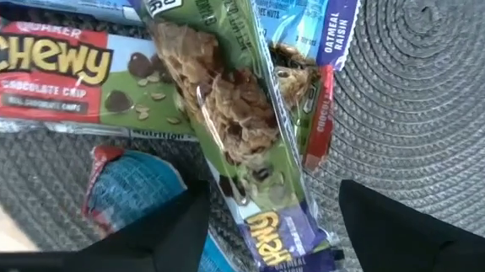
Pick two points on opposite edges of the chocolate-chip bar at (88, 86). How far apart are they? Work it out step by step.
True span ≈ 2.6 cm
Edge pixels: (85, 122), (93, 31)
Span in pixels = √((93 - 85)² + (122 - 31)²) = 91 px
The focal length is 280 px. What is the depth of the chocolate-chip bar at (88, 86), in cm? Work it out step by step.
Depth = focal length · true span / span in pixels = 280 · 2.6 / 91 = 8.0 cm
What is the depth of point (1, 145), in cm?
9.3
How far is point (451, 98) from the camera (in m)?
0.127
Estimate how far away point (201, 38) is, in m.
0.072
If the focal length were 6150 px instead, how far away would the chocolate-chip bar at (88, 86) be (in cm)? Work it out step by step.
Depth = focal length · true span / span in pixels = 6150 · 2.6 / 91 = 175.7 cm
